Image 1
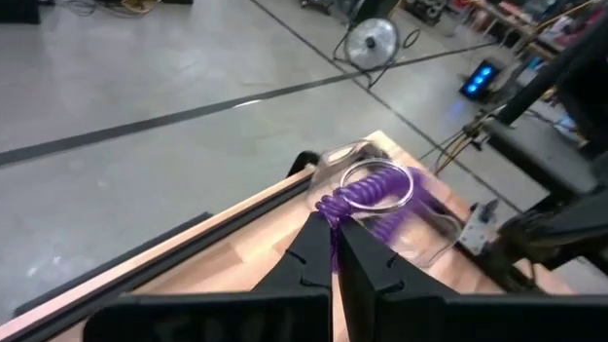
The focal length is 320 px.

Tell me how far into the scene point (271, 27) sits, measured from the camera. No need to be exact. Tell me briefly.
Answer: Estimated at 3.3 m.
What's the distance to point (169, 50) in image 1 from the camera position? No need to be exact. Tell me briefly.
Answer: Point (169, 50) in image 1 sits about 2.4 m away.
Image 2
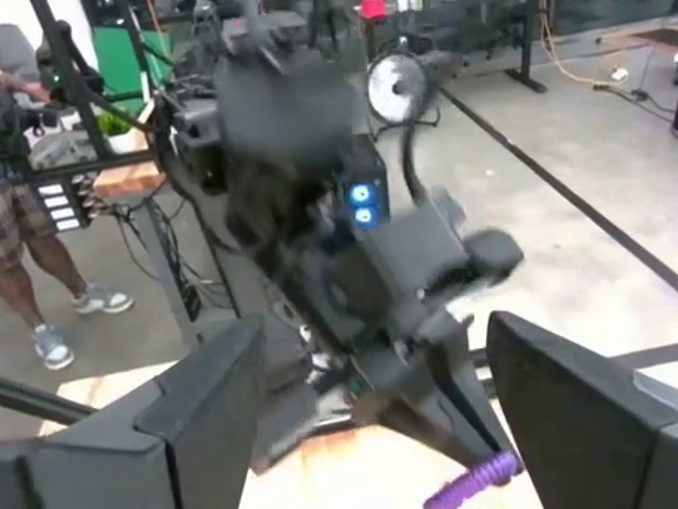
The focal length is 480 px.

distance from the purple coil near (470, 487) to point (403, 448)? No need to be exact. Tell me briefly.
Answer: roughly 0.4 m
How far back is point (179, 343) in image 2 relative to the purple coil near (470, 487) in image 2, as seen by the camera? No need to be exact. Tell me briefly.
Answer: Around 1.9 m, I think.
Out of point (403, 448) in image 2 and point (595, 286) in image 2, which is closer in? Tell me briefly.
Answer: Point (403, 448) in image 2 is closer to the camera.
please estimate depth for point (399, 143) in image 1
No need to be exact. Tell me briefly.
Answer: Roughly 2.6 m from the viewpoint.
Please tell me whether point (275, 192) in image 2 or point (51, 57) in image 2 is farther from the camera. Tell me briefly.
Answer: Probably point (51, 57) in image 2.
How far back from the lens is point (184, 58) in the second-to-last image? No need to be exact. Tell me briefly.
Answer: Point (184, 58) in the second-to-last image sits about 2.4 m away.
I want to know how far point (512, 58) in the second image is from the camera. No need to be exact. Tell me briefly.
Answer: Depth: 5.1 m.
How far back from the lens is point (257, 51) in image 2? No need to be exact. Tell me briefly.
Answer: Roughly 0.2 m.
